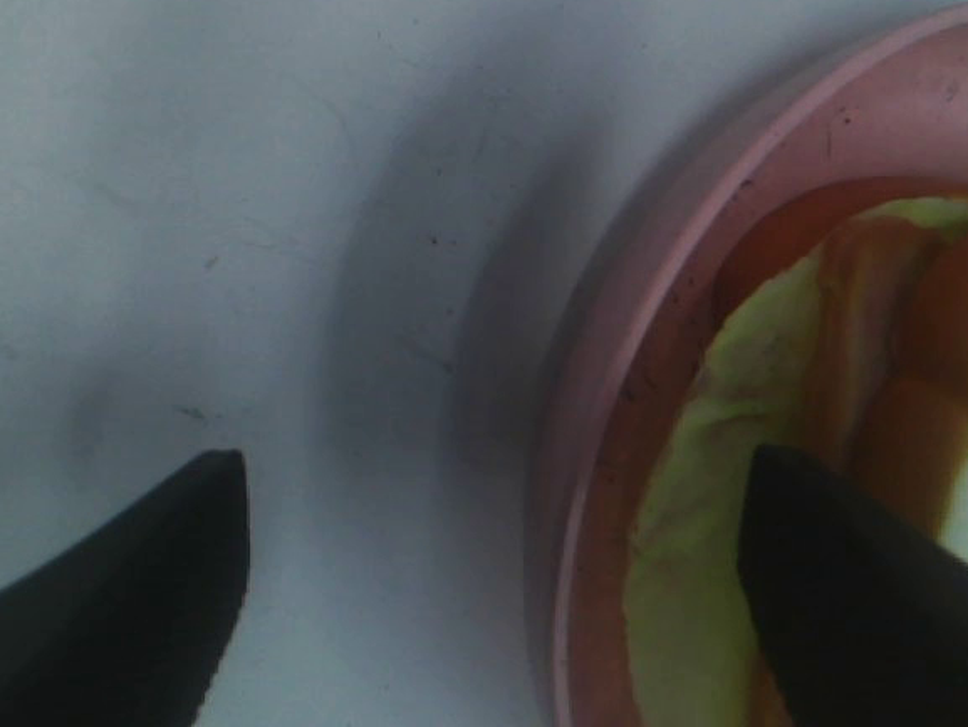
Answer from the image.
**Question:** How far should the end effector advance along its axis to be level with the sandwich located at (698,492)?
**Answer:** 3.3 centimeters

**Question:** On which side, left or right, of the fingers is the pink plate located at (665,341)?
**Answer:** right

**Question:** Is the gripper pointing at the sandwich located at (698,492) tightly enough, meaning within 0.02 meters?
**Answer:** no

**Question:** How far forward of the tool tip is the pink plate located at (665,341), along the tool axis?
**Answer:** 4.3 centimeters

